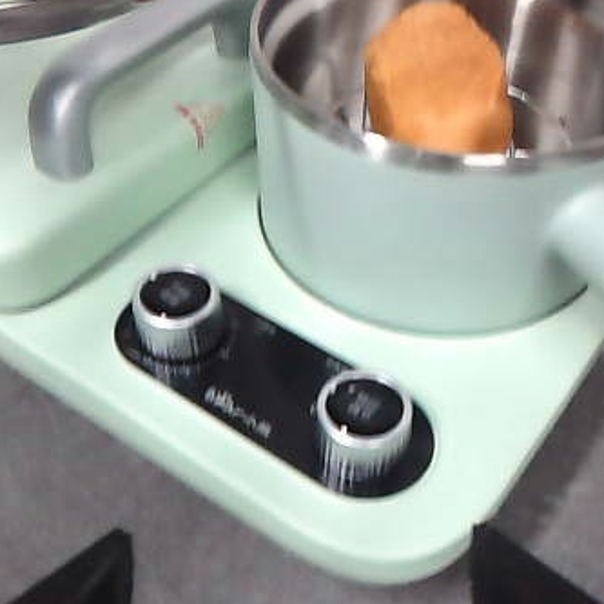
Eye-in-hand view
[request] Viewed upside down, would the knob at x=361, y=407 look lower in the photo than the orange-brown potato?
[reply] no
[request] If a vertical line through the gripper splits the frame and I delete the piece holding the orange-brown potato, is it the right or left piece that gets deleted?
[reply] right
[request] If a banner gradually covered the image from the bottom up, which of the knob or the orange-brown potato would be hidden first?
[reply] the knob
